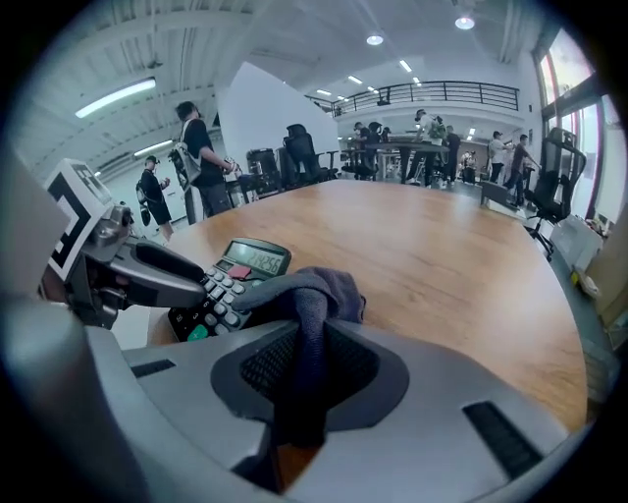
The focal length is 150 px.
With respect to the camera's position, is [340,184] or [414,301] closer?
[414,301]

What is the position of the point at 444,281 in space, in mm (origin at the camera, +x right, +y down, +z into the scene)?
(167, 42, 150)

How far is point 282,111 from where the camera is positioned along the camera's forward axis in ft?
9.36

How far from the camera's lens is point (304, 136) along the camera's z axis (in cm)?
161.5

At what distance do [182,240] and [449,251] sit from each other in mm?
676

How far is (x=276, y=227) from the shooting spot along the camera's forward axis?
13.85 inches

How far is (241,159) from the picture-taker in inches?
101.78

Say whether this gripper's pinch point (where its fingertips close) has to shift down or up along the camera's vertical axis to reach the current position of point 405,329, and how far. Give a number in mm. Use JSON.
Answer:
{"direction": "down", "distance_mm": 22}

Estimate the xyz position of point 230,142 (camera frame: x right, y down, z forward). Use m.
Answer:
(-1.621, -2.054, 2.301)

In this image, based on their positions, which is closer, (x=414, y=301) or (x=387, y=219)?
(x=414, y=301)

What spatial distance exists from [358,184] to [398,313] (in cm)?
78.0

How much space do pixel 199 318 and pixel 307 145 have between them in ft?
6.99

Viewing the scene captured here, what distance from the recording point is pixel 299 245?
10.48 inches

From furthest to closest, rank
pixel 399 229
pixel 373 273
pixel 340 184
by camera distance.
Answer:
pixel 340 184 → pixel 399 229 → pixel 373 273

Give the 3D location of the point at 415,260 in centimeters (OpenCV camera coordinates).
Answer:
(14.9, 1.8, 19.1)

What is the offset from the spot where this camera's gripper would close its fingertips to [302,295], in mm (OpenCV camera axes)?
(-1, -19, -3)

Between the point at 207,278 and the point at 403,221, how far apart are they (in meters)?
0.39

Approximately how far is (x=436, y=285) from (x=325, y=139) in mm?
5428

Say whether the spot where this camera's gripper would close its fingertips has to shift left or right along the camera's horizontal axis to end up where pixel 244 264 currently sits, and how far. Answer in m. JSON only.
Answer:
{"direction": "left", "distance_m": 0.079}

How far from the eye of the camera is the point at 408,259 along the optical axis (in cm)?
19.5

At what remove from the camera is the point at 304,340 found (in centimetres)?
9.0

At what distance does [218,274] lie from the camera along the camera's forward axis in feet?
0.55

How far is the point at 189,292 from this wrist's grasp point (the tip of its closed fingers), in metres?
0.11

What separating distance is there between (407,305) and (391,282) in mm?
36

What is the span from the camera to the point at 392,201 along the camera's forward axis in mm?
439

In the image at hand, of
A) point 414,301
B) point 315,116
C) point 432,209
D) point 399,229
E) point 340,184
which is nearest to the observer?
point 414,301

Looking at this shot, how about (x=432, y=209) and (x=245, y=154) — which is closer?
(x=432, y=209)
